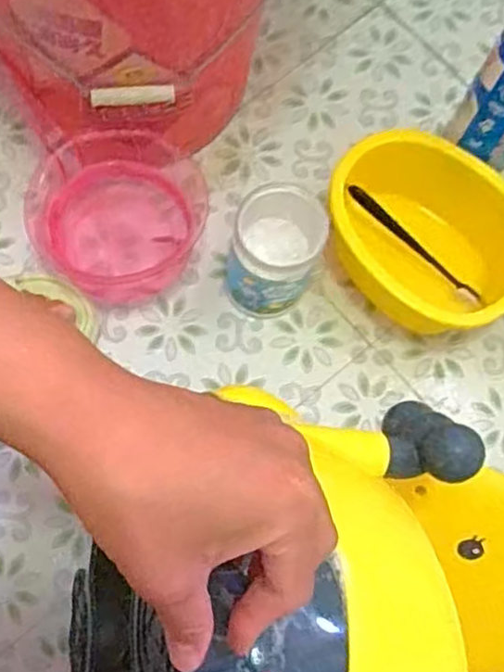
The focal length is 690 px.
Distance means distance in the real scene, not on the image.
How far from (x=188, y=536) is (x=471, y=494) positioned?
41.5cm

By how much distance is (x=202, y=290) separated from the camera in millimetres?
761

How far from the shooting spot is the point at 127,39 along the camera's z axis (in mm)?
613

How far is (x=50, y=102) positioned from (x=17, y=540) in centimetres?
43.8

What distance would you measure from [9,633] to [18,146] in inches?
20.81

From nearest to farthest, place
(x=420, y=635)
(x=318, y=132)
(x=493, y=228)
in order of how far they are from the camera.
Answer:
1. (x=420, y=635)
2. (x=493, y=228)
3. (x=318, y=132)

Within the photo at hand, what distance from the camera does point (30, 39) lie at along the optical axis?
636 millimetres

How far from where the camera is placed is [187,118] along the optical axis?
750mm

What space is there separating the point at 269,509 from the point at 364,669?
0.237m

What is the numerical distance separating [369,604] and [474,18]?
2.472 feet

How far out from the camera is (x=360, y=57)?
2.897 ft

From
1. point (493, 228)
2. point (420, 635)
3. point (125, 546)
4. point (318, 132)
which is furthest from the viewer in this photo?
point (318, 132)

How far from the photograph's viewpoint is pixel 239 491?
0.726ft

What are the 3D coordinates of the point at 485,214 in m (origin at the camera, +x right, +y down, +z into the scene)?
(0.226, -0.113, 0.745)

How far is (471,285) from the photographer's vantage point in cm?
78.0

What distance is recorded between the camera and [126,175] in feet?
2.478

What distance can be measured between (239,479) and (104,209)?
585mm

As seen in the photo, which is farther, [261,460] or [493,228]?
[493,228]

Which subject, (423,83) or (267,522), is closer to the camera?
(267,522)

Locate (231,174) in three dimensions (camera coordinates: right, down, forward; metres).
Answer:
(-0.027, -0.175, 0.817)

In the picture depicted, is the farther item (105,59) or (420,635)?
(105,59)

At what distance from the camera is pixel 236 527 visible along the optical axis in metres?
0.221

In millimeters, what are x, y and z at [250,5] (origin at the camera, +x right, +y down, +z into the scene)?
(-6, -278, 655)
